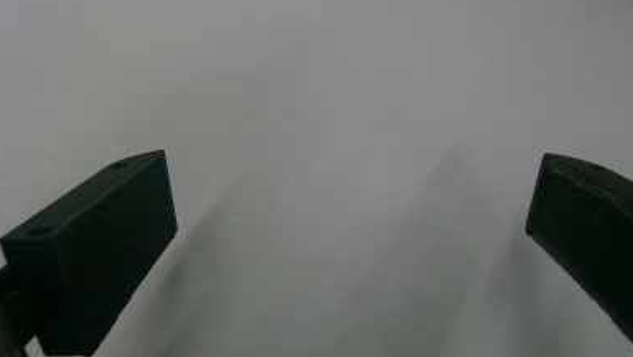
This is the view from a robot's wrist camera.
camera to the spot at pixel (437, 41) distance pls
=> 14.3 centimetres.
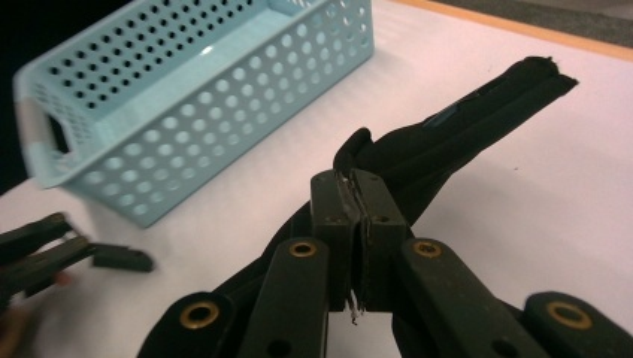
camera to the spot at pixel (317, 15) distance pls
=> 24.5 centimetres.
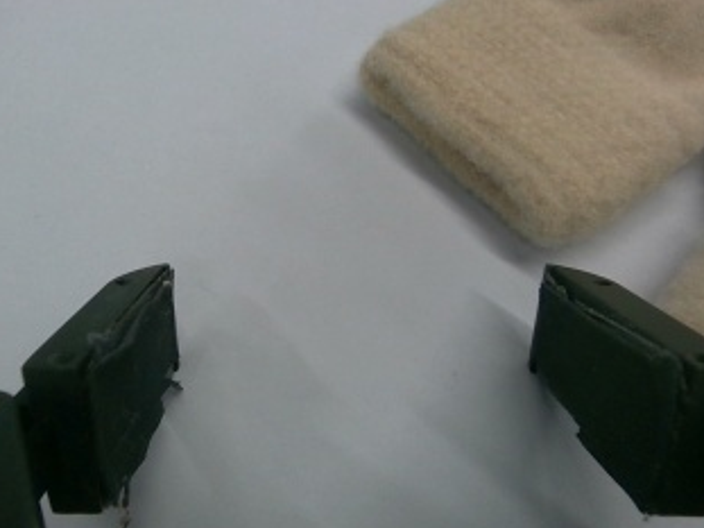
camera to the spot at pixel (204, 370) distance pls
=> 10.2 centimetres.
